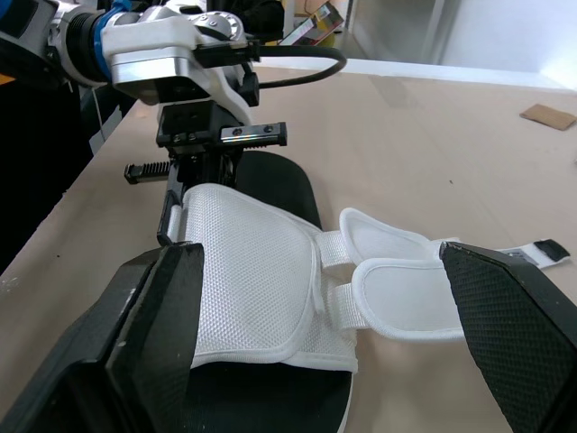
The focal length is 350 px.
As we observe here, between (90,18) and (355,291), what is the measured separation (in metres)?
0.284

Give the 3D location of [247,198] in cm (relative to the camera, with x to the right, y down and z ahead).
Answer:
(-2.6, -1.2, 22.0)

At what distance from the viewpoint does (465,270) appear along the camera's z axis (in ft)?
0.297

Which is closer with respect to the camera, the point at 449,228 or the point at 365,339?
the point at 365,339

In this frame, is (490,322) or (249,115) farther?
(249,115)

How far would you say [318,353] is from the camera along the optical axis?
172mm

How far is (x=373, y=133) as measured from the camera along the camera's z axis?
436 mm

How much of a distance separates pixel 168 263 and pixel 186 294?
10 millimetres

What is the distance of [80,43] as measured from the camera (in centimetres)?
27.1

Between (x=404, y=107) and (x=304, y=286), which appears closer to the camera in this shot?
(x=304, y=286)

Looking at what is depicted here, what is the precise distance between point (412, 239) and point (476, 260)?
0.178 m

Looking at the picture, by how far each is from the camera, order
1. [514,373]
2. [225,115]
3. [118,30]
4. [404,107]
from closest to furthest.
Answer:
[514,373]
[118,30]
[225,115]
[404,107]

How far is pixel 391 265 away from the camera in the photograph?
0.201 metres

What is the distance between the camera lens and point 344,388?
179 mm

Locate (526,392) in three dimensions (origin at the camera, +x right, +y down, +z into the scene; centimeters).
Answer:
(4.5, 3.3, 6.7)

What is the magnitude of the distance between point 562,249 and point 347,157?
8.17 inches

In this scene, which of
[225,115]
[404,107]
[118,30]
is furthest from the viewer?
[404,107]

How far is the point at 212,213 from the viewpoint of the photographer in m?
0.192

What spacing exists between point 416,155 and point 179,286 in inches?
14.70

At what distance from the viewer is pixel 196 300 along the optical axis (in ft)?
0.306

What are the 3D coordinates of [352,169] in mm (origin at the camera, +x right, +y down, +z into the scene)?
(65, -51, 365)

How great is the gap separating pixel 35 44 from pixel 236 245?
234 mm

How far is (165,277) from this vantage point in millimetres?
72
